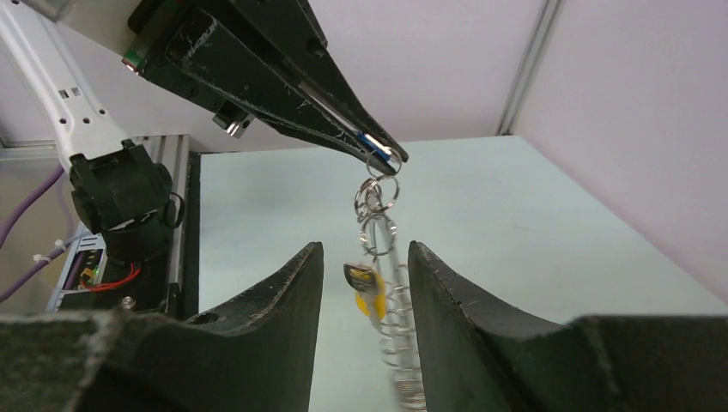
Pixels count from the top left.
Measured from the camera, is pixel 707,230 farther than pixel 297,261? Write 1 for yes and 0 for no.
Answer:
1
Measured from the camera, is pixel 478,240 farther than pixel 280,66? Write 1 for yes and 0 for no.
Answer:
1
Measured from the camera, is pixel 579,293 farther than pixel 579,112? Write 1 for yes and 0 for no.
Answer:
0
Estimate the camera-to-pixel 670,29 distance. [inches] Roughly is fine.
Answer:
In camera coordinates, pixel 670,29 has a depth of 22 inches.
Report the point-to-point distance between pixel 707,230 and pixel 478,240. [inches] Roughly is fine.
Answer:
Going straight from pixel 707,230 to pixel 478,240 covers 13 inches.
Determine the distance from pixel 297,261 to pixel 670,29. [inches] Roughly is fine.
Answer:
The distance of pixel 297,261 from pixel 670,29 is about 28 inches.
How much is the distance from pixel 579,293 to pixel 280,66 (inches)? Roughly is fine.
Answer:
Measured in 3D, the distance from pixel 579,293 to pixel 280,66 is 20 inches.
